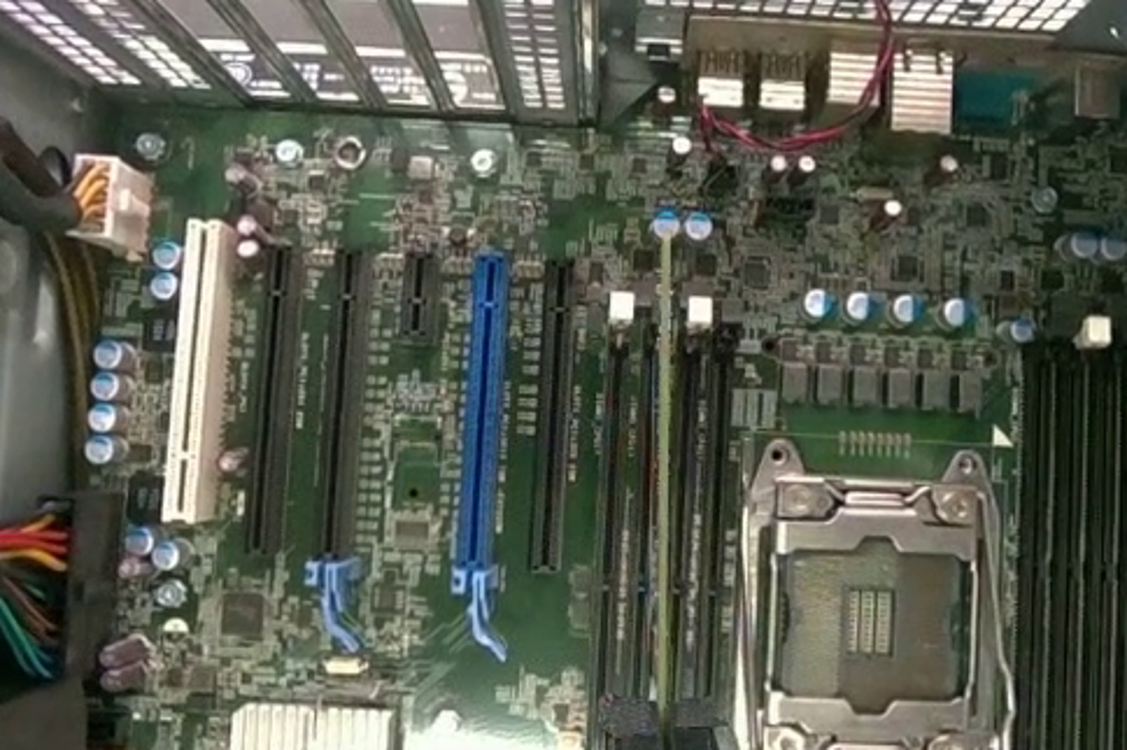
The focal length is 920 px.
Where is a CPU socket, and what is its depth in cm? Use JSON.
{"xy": [874, 630], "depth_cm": 26.5}
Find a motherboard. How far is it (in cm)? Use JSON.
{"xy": [501, 427], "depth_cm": 27.0}
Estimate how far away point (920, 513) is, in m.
0.268
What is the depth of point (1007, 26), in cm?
24.1
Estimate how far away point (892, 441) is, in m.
0.271
